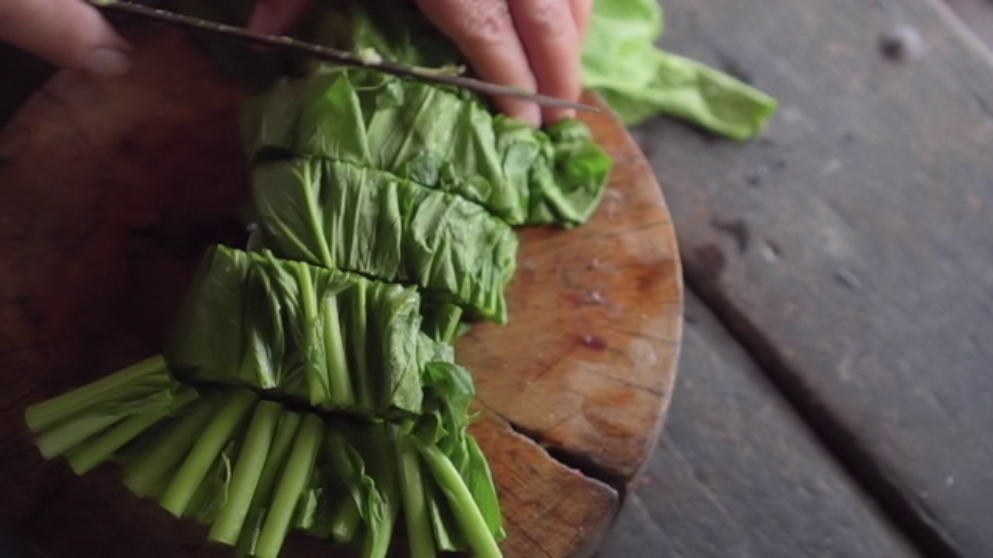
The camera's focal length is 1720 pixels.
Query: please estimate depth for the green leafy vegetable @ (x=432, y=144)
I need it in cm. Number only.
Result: 63.6
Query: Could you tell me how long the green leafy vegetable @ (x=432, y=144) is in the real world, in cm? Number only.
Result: 13.5
